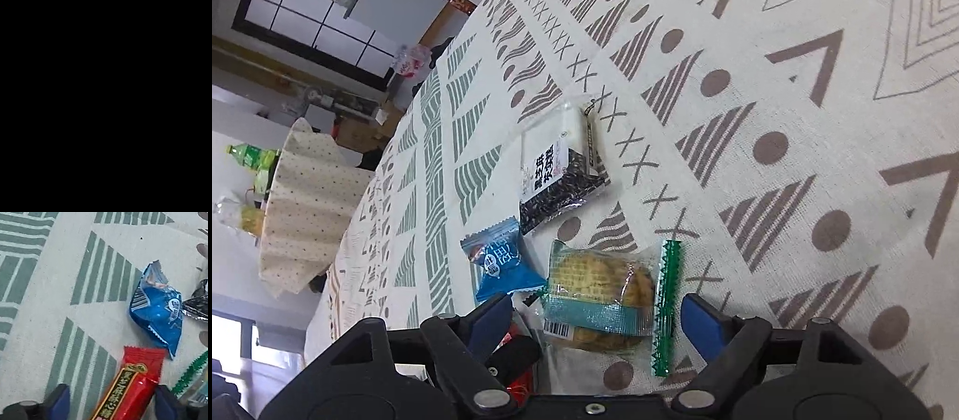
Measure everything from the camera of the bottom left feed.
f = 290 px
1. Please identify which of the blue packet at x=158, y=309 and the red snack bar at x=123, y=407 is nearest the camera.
the red snack bar
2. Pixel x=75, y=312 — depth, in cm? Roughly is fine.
18 cm
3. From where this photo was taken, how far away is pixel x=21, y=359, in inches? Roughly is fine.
6 in
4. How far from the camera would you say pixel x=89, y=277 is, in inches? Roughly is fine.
8 in
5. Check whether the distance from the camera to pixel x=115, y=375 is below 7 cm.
no
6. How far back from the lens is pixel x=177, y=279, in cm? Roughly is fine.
22 cm
